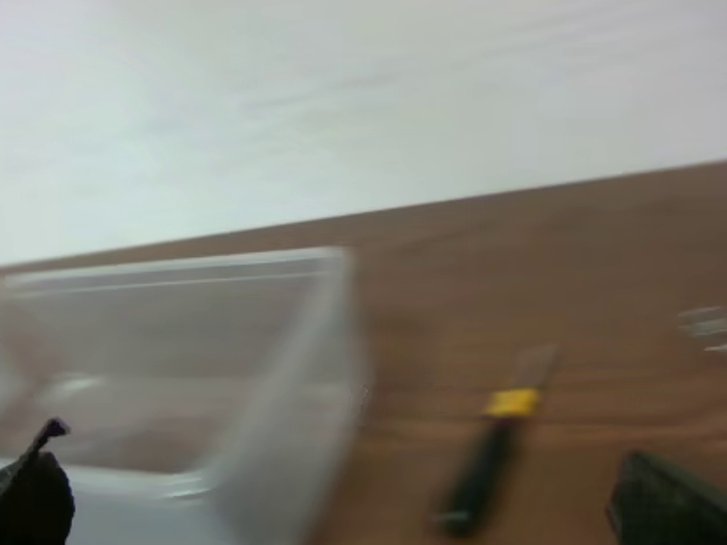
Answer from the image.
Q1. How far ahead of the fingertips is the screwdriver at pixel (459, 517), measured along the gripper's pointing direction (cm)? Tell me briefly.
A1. Estimated 12.9 centimetres.

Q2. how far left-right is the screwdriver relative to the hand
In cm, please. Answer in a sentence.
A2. It comes to 5.8 centimetres to the right.

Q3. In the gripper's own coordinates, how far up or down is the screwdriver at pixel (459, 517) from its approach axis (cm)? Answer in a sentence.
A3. The gripper should go 13.9 centimetres down.

